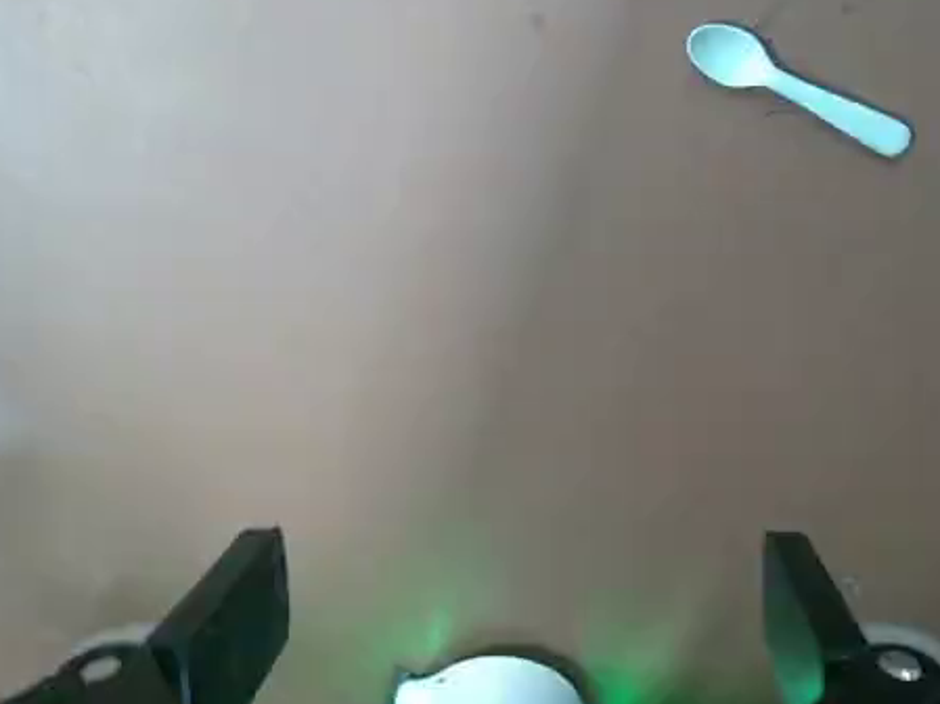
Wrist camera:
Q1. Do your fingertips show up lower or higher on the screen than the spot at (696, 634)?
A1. Higher.

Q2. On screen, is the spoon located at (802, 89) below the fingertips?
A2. No.

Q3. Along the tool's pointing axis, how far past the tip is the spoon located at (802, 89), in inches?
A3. 14.0 in.

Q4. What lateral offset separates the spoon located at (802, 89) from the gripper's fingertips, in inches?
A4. 5.7 in to the right.

